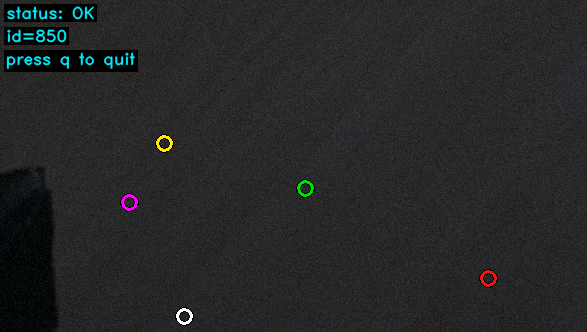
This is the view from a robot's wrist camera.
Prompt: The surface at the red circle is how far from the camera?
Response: Looking through the camera, the surface at the red circle is about 6.7 in away.

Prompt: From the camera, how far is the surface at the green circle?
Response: The image puts the surface at the green circle at a depth of 7.3 in.

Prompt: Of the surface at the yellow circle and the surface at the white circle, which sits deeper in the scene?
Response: Depth comparison of the surface at the yellow circle and the surface at the white circle: the farther is the surface at the yellow circle.

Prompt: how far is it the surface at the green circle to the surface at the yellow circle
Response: The actual distance between the surface at the green circle and the surface at the yellow circle is close to 1.5 in.

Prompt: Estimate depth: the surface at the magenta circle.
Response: The scene depth at the surface at the magenta circle is 7.3 in.

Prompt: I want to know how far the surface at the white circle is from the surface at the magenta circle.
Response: From the surface at the white circle to the surface at the magenta circle it is 1.3 in.

